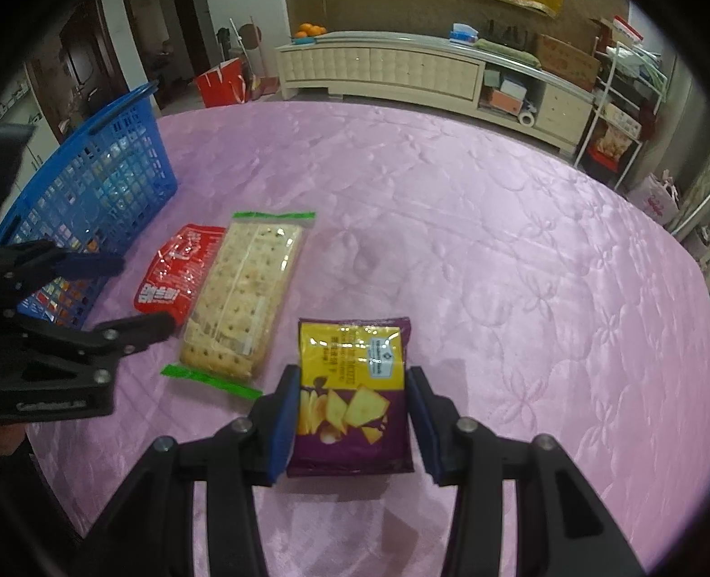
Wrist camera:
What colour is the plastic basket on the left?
Blue
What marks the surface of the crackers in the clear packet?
The crackers are dotted with small holes.
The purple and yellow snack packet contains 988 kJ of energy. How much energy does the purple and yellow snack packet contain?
The purple and yellow snack packet contains 988 kJ of energy.
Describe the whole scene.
A gripper's dark jaws are on either side of a snack packet on a table with a pink quilted cover. A packet of crackers, a red packet and a basket are to the left. Behind the table are a long, low cabinet with things on top and a white shelf rack.
How far does the surface at (190, 258) lie from the point of view of this shot? Answer in a sentence.
The distance between the lens and the surface at (190, 258) is 180 millimeters.
does the pink quilted tabletop at (488, 229) sit closer to the lens than the surface at (254, 310) does
Reply YES or NO.
NO
